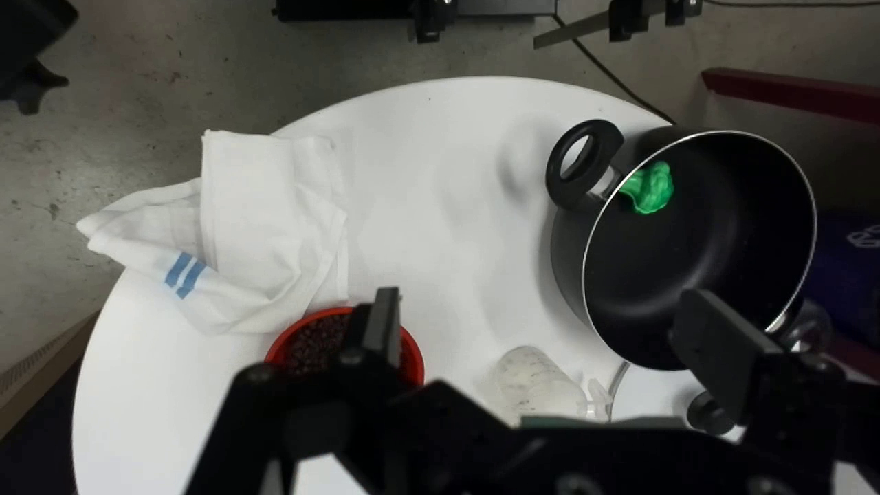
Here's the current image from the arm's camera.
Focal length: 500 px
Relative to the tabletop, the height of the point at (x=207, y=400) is 0.0 cm.
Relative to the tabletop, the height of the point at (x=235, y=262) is 1.6 cm.
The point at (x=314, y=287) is 1.5 cm above the tabletop.
